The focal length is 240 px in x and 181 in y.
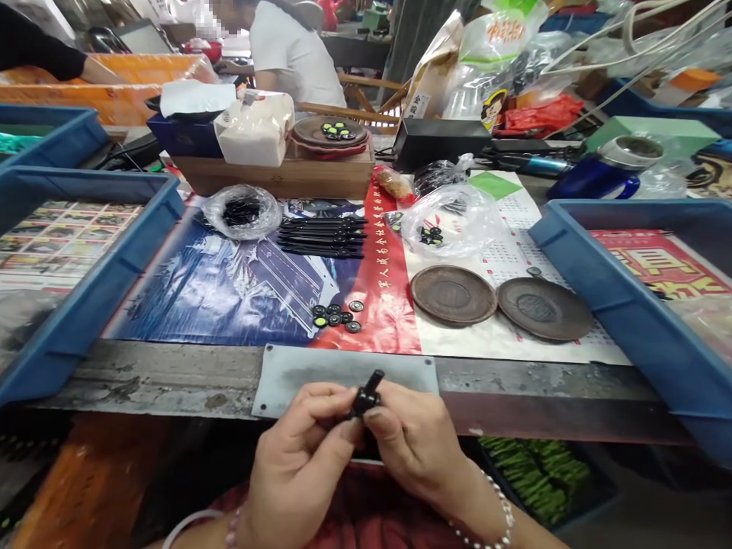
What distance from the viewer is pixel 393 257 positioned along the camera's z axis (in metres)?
0.407

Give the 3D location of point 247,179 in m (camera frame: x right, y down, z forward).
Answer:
(-0.215, -0.229, 0.409)

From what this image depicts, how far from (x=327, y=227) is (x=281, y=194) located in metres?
0.158

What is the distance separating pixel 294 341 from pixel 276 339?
2.3 centimetres

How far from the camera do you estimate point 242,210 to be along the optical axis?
410 mm

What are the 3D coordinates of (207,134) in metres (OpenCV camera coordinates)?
(-0.231, -0.272, 0.317)

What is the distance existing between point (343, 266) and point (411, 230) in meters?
0.121

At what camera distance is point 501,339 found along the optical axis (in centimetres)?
34.5

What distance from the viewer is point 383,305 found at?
34.4 centimetres

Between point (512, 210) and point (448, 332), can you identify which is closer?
point (448, 332)

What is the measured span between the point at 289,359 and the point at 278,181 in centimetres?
39.0

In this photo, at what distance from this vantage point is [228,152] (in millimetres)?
334

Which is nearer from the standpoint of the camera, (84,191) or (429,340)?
(429,340)

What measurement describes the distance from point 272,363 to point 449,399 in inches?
8.09

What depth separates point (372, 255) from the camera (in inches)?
15.77

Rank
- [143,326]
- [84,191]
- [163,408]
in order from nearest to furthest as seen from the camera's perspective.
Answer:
[163,408]
[143,326]
[84,191]

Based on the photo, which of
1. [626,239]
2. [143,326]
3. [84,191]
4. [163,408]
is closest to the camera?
[163,408]

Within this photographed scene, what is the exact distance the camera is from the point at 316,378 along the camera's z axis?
0.877 feet

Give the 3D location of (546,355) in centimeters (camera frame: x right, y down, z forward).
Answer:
(21.9, 13.4, 34.3)

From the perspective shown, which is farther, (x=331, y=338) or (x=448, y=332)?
(x=448, y=332)

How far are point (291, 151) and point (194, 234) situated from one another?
0.829 feet

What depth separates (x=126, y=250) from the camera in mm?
265

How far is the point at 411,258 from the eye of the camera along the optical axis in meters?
0.409
